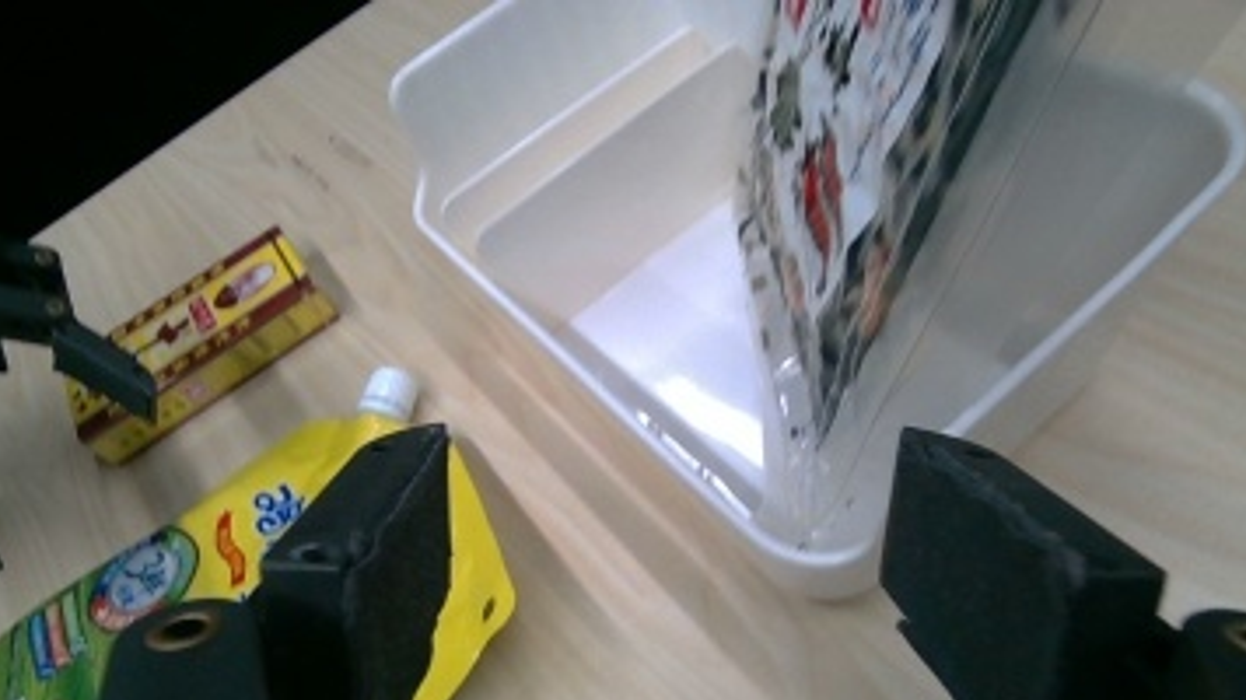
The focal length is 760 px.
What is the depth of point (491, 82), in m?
0.294
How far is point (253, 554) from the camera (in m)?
0.275
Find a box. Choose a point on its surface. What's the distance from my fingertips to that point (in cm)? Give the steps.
Where the fingertips would meet: at (654, 464), depth ≈ 11.2 cm
Box: at (246, 309), depth ≈ 34.2 cm
Forward = object depth - fingertip depth = 34.2 - 11.2 = 23.0 cm
Right of the fingertips ≈ -16.5 cm
Down from the fingertips ≈ -5.6 cm
Total distance = √(forward² + right² + down²) = √(23.0² + (-16.5)² + (-5.6)²) = 28.9 cm
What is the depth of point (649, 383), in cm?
28.6
